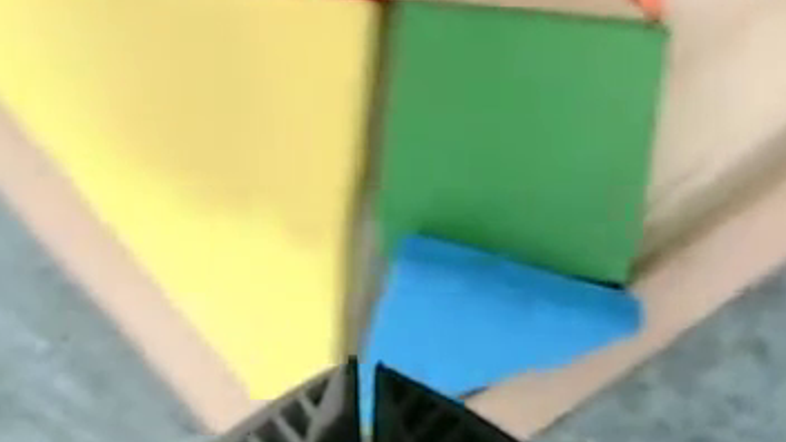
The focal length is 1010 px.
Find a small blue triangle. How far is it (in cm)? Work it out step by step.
Location: (467, 318)
Edges: (465, 246), (506, 378)
Size in the image = √((506 − 465)² + (378 − 246)²) = 138 px
Physical size ≈ 2.0 cm
Distance = focal length × physical size / size in the image = 1010 × 2.0 / 138 = 14.6 cm
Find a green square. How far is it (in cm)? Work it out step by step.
Location: (521, 112)
Edges: (384, 120), (650, 155)
Size in the image = √((650 − 384)² + (155 − 120)²) = 268 px
Physical size ≈ 3.7 cm
Distance = focal length × physical size / size in the image = 1010 × 3.7 / 268 = 13.9 cm
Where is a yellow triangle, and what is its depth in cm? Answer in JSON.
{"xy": [199, 106], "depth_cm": 14.4}
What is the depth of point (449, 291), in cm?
14.1
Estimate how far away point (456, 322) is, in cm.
14.3
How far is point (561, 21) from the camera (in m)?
0.135
